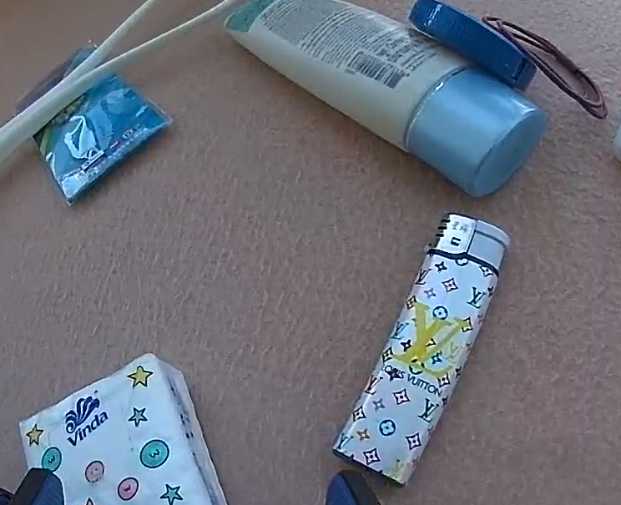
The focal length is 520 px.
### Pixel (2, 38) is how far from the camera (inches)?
About 12.7 in

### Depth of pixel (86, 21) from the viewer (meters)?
About 0.292 m

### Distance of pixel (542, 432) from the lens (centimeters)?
About 13.2 cm

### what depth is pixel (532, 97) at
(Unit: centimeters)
About 18.6 cm

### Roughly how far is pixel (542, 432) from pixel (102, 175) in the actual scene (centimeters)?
About 19.6 cm

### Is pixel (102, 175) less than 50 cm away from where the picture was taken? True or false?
True

